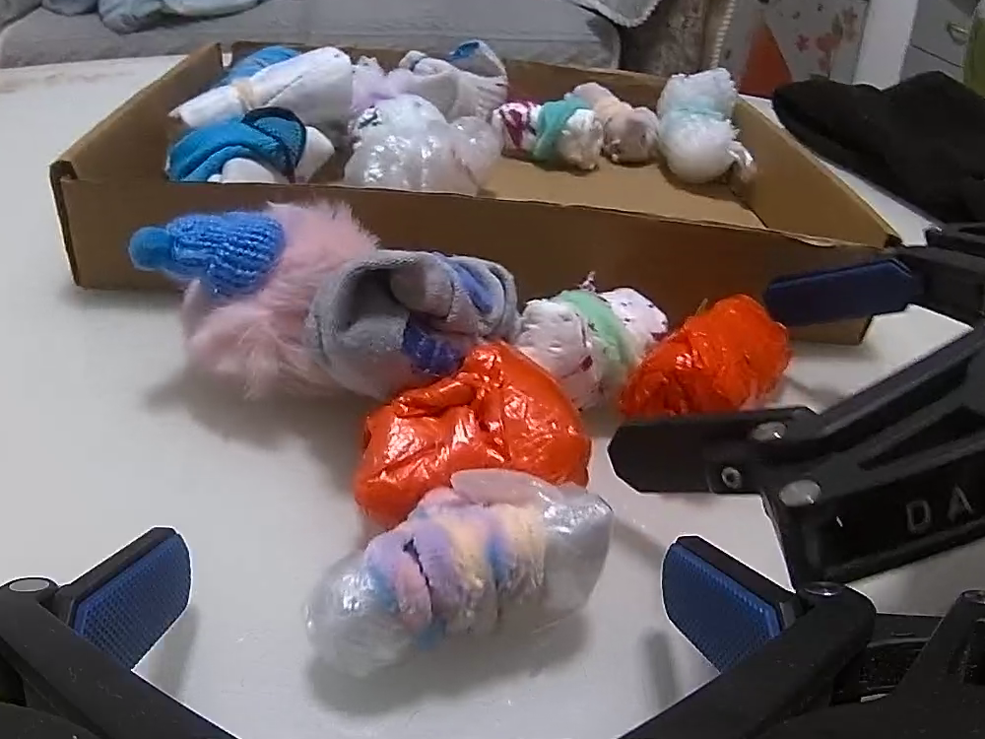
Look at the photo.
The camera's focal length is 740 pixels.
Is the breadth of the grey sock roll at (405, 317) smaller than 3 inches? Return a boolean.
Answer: true
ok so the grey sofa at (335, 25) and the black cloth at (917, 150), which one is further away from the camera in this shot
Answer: the grey sofa
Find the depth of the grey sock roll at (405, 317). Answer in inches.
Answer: 6.9 inches
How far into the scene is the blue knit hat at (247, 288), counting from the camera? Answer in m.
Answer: 0.194 meters
